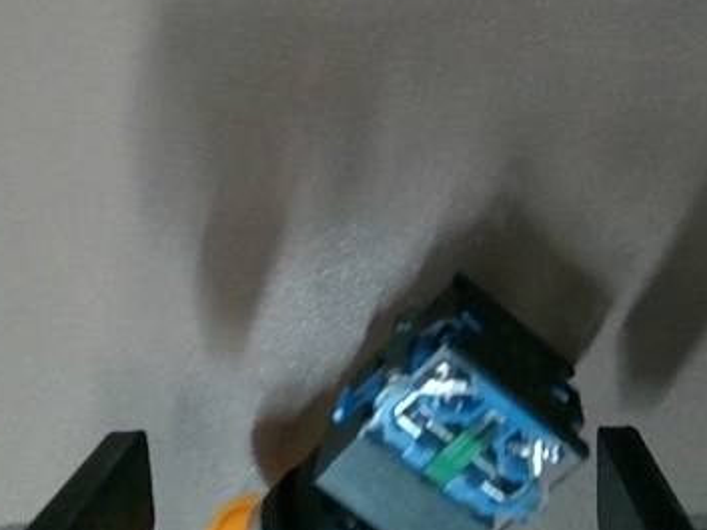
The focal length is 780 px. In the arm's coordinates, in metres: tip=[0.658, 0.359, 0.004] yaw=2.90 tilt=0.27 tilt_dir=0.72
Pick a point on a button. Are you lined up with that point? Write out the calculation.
Button: pixel (411, 471)
Going straight down, the gripper lands at: (374, 444)
Gap right in the image ~ 0.012 m
Gap up in the image ~ 0.014 m (measured parallel to the ground, though from here the point appears below the landing spot)
Image right, in the arm's axes = (cos(yaw), sin(yaw)) = (cos(2.90), sin(2.90)) = (-0.971, 0.239)
Image up, in the arm's axes = (-sin(yaw), cos(yaw)) = (-0.239, -0.971)
Move = gap right * image right + gap up * image up = 0.012 * (-0.971, 0.239) + 0.014 * (-0.239, -0.971) = (-0.015, -0.011) m
Target = tip + move = (0.658, 0.359) + (-0.015, -0.011) = (0.643, 0.348) m
Length of the move = sqrt((-0.015)**2 + (-0.011)**2) = 0.019 m
Lined up (within 0.02 m)? 0.019 < 0.02, so yes
